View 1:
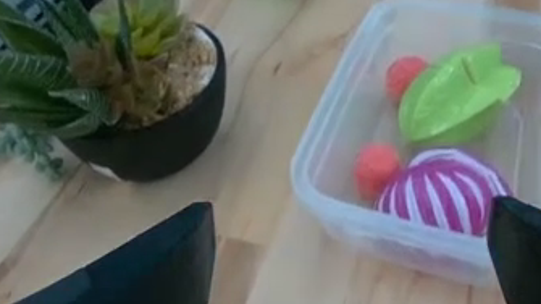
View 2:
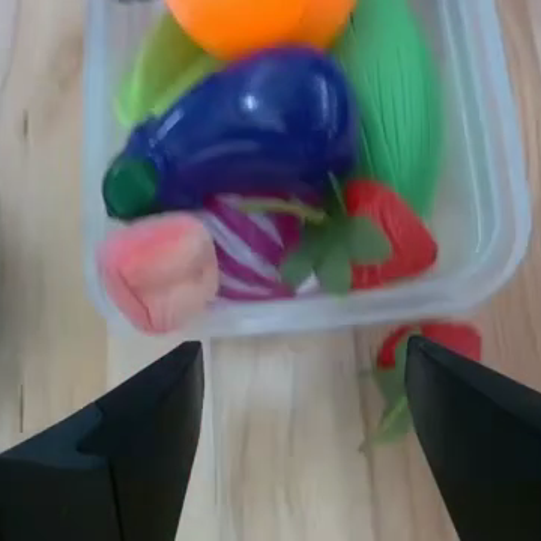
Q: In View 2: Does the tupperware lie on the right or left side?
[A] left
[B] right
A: B
